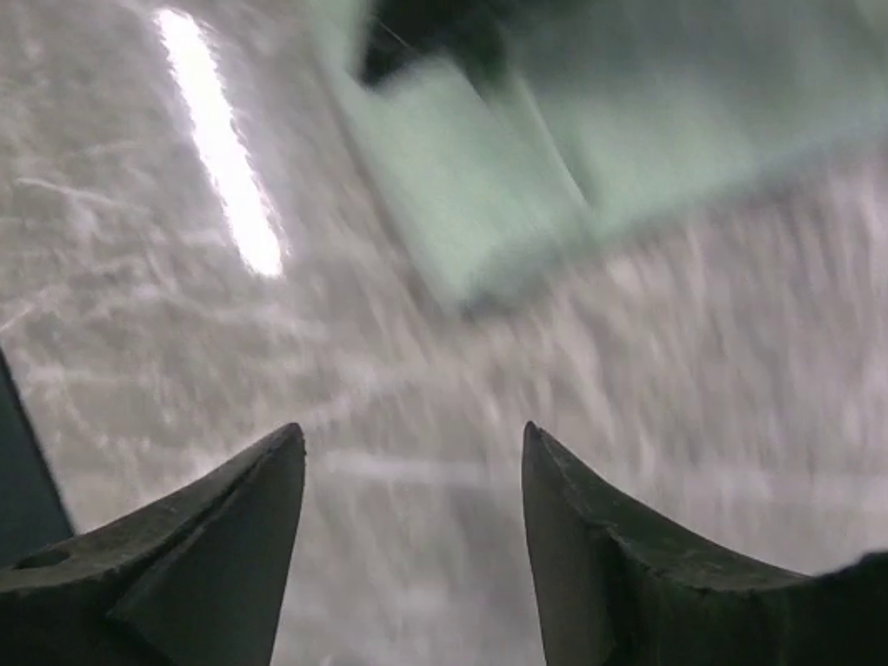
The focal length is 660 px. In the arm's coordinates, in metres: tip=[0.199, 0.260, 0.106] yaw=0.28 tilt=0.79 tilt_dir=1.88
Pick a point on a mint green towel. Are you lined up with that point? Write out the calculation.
Mint green towel: pixel (680, 87)
Going straight down, the gripper lands at: (428, 390)
Gap right in the picture ≈ 0.089 m
Gap up in the picture ≈ 0.109 m
Picture right, in the arm's axes = (cos(yaw), sin(yaw)) = (cos(0.28), sin(0.28)) = (0.961, 0.276)
Picture up, in the arm's axes = (-sin(yaw), cos(yaw)) = (-0.276, 0.961)
Move = gap right × picture right + gap up × picture up = 0.089 × (0.961, 0.276) + 0.109 × (-0.276, 0.961) = (0.055, 0.129) m
Goal = tip + move = (0.199, 0.260) + (0.055, 0.129) = (0.254, 0.389) m
Distance to move = √(0.055² + 0.129²) = 0.140 m
Lined up (within 0.02 m)? 0.140 ≥ 0.02, so no
